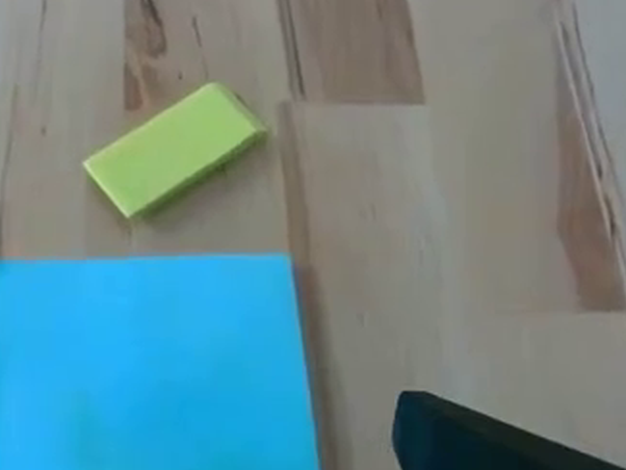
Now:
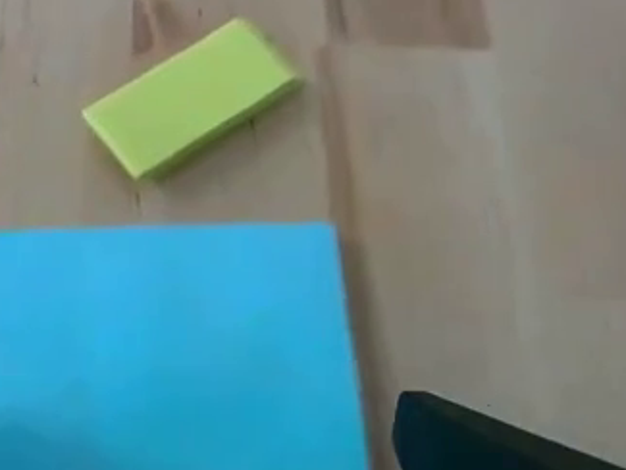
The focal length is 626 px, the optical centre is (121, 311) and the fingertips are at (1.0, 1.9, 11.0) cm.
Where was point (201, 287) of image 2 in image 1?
[180, 308]
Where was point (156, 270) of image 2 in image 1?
[144, 294]
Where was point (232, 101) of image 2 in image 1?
[206, 152]
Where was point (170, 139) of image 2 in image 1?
[155, 185]
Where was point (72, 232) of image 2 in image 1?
[74, 262]
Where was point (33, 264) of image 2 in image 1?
[44, 289]
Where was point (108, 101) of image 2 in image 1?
[104, 153]
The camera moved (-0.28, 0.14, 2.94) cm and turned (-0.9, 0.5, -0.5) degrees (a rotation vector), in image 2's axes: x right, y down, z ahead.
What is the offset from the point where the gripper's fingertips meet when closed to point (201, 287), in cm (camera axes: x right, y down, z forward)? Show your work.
Match in image 1: (180, 308)
Lens distortion: small
With the camera's turn undone = (180, 308) rotated by (0.9, -0.5, 0.5) degrees = (175, 299)
Shift in x = 175 - 201 = -26 px
Pixels from centre = 175 - 121 = 54 px
Depth = (focal length × move right - pixels from centre × move ahead) / shift = (626 × (-0.28) - 54 × 2.94) / (-26) = (-175.28 - 158.76) / (-26) = -334.04 / (-26) = 12.8 cm
Right of the camera = (x - centre x) × depth / focal length = (201 - 121) × 12.8 / 626 = 1.6 cm
Down from the camera = (y - centre y) × depth / focal length = (287 - 311) × 12.8 / 626 = -0.5 cm
From the fingertips = (right, down, depth) - fingertips = (1.6, -0.5, 12.8) - (1.0, 1.9, 11.0) = (0.6, -2.4, 1.8) cm
Would the fingertips close on that exact spot? no
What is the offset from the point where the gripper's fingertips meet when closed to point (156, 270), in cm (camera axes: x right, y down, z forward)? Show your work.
Match in image 1: (144, 294)
Lens distortion: small
With the camera's turn undone = (144, 294) rotated by (0.9, -0.5, 0.5) degrees = (139, 284)
Shift in x = 139 - 156 = -17 px
Pixels from centre = 139 - 121 = 18 px
Depth = (focal length × move right - pixels from centre × move ahead) / shift = (626 × (-0.28) - 18 × 2.94) / (-17) = (-175.28 - 52.92) / (-17) = -228.2 / (-17) = 13.4 cm
Right of the camera = (x - centre x) × depth / focal length = (156 - 121) × 13.4 / 626 = 0.7 cm
Down from the camera = (y - centre y) × depth / focal length = (270 - 311) × 13.4 / 626 = -0.9 cm
From the fingertips = (right, down, depth) - fingertips = (0.7, -0.9, 13.4) - (1.0, 1.9, 11.0) = (-0.3, -2.8, 2.4) cm
Would the fingertips close on that exact spot? no
